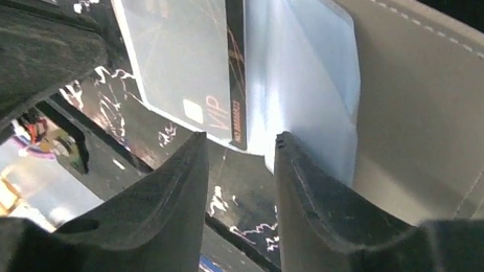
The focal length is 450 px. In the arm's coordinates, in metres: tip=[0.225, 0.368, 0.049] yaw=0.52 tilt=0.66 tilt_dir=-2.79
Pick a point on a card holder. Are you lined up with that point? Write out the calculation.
Card holder: at (458, 93)
Going straight down, the gripper lands at: (271, 104)
Gap right in the image ~ 0.053 m
Gap up in the image ~ 0.043 m
Image right, in the arm's axes = (cos(yaw), sin(yaw)) = (cos(0.52), sin(0.52)) = (0.868, 0.497)
Image up, in the arm's axes = (-sin(yaw), cos(yaw)) = (-0.497, 0.868)
Move = gap right * image right + gap up * image up = 0.053 * (0.868, 0.497) + 0.043 * (-0.497, 0.868) = (0.025, 0.064) m
Goal = tip + move = (0.225, 0.368) + (0.025, 0.064) = (0.250, 0.432) m
Length of the move = sqrt(0.025**2 + 0.064**2) = 0.069 m
Lined up (within 0.02 m)? 0.069 >= 0.02, so no
